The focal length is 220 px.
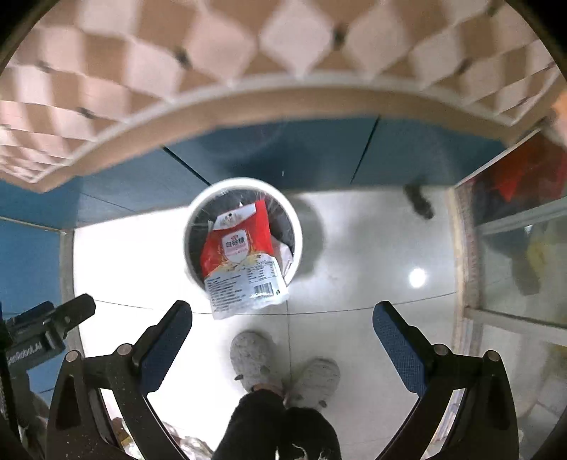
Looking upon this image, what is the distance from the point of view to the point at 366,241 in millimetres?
580

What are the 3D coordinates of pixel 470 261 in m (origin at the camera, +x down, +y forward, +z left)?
(0.067, 0.520, -0.611)

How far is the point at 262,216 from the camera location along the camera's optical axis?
0.38m

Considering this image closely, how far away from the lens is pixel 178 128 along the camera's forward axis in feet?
0.58

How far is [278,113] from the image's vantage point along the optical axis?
7.08 inches

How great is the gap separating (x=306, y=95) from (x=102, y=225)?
3.241ft

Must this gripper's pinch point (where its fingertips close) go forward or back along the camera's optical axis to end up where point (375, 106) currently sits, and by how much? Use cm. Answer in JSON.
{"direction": "forward", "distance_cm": 3.5}

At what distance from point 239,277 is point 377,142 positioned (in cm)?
32.2

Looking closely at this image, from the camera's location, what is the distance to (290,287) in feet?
1.96

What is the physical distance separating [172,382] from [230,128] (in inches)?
32.88

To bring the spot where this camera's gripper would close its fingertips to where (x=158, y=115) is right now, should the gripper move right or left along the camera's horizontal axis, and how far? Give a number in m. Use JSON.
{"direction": "left", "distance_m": 0.114}

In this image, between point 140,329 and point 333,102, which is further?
point 140,329

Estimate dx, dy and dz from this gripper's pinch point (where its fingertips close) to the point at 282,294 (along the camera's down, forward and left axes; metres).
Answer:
(0.045, 0.196, 0.002)

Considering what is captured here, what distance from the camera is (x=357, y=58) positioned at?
0.11m

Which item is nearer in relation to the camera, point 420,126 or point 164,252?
point 420,126

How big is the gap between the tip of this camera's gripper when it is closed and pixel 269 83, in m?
0.16

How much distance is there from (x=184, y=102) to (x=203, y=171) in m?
0.26

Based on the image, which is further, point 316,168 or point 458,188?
point 458,188

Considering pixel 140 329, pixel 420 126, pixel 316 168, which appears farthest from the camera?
pixel 140 329

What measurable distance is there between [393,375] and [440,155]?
0.63 meters

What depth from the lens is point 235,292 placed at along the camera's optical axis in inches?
13.52

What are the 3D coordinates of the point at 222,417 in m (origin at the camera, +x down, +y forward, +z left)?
(0.637, 0.577, 0.220)

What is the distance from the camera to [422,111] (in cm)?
15.8

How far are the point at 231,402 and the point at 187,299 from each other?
388mm

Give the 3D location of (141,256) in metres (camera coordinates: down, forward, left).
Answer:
(0.058, 0.671, 0.513)

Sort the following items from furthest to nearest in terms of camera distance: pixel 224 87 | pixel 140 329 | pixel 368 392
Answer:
pixel 140 329 > pixel 368 392 > pixel 224 87

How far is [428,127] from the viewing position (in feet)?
0.79
